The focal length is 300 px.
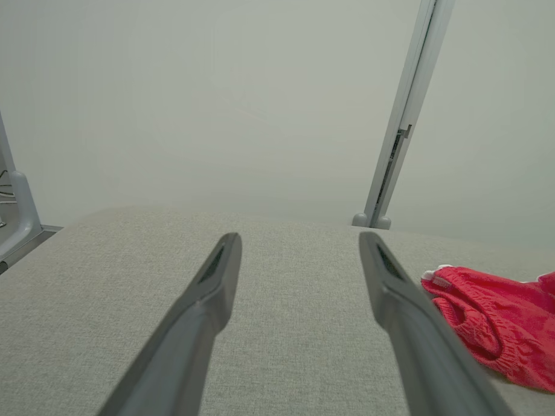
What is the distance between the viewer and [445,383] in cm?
5.3

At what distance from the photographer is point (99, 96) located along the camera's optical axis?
0.752 m

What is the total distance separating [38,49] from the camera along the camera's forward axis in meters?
0.711

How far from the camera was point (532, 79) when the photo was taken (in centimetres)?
65.7

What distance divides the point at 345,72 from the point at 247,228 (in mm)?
467

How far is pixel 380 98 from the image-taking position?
0.710 metres

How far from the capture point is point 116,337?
26.5 cm

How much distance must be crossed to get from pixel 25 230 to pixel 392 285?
114.6 centimetres

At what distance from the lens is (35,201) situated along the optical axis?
2.927 feet

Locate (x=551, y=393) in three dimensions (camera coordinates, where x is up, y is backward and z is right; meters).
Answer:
(-0.171, -0.230, 0.251)

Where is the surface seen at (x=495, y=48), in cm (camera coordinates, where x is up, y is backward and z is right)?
(37.7, -63.9, 50.9)

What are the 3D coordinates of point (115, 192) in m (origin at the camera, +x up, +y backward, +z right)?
(0.042, -0.866, -0.449)

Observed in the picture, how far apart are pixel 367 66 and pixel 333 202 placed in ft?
1.166

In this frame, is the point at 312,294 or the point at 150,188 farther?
the point at 150,188

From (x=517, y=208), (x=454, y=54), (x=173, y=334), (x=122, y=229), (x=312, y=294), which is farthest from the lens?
(x=517, y=208)

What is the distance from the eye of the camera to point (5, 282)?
32.6cm

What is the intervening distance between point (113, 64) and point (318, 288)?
710mm

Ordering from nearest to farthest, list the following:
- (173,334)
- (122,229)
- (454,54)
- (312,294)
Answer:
1. (173,334)
2. (312,294)
3. (122,229)
4. (454,54)

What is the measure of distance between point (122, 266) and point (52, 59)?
0.645m

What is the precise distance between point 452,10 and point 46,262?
0.867 meters

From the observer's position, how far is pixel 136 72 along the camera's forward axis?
2.372 ft

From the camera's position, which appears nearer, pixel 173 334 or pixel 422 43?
pixel 173 334

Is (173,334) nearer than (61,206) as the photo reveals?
Yes
